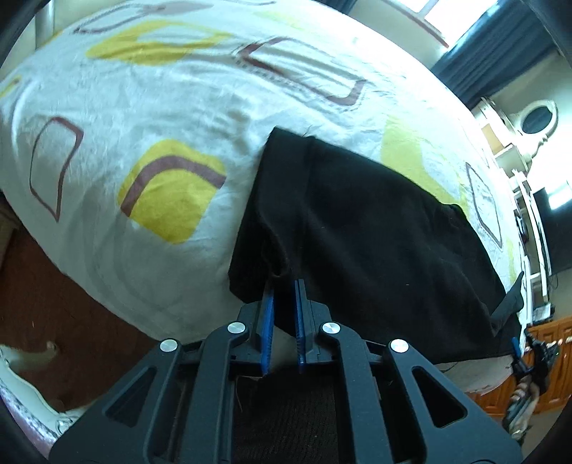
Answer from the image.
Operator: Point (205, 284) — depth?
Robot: 15.0 centimetres
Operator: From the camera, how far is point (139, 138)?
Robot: 15.5 centimetres
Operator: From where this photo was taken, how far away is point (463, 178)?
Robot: 38.0 centimetres
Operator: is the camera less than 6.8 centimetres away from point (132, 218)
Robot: No
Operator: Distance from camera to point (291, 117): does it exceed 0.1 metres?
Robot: Yes
